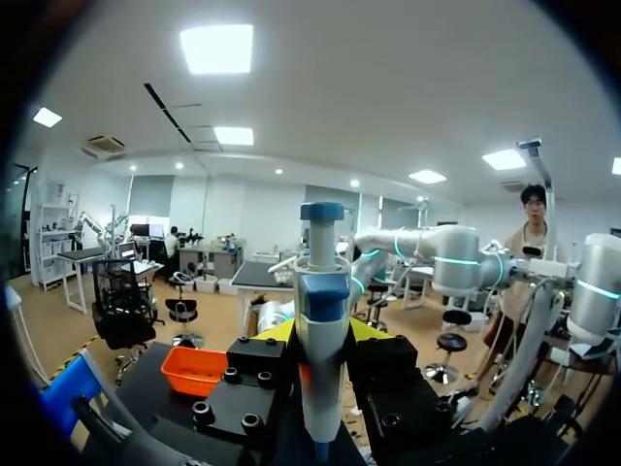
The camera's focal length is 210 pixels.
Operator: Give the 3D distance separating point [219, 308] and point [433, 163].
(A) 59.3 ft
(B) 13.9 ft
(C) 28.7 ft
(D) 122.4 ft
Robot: B
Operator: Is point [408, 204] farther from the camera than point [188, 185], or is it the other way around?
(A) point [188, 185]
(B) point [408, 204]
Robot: B
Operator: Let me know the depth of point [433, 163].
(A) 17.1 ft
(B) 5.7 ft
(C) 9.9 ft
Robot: C
